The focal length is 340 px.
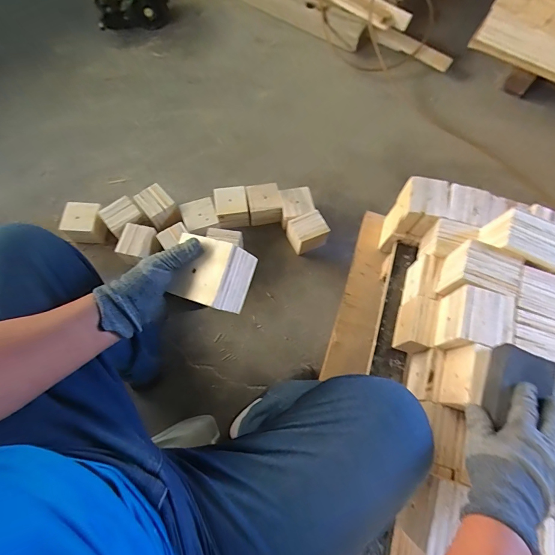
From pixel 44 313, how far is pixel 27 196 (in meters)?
0.842

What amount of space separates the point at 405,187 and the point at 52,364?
28.30 inches

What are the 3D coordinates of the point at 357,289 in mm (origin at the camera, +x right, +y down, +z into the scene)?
(193, 30, 811)

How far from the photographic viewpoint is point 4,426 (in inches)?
14.92

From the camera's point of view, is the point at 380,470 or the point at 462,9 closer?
the point at 380,470

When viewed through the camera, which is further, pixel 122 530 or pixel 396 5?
pixel 396 5

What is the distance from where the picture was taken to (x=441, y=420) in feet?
1.827

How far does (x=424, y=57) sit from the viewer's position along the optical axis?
1.386 m

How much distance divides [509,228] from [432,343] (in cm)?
23.5

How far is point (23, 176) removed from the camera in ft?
3.528

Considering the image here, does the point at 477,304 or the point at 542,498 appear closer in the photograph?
the point at 542,498

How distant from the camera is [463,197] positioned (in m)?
0.701

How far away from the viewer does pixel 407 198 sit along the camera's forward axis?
0.721 m

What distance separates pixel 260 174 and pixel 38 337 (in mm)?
940

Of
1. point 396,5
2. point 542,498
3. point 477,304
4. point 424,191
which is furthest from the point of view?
point 396,5

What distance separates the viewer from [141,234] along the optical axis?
918mm

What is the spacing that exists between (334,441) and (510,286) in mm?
386

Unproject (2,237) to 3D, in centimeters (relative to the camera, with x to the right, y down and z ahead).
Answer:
(-36.7, -5.3, 44.7)

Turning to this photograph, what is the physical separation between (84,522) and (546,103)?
173.8cm

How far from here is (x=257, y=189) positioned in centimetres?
100.9

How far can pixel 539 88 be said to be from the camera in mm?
1250

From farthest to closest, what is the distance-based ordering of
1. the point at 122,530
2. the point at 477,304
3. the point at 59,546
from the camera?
the point at 477,304 > the point at 122,530 > the point at 59,546

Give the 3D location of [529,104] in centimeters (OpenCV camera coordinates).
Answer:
(95.8, -65.9, 127.4)
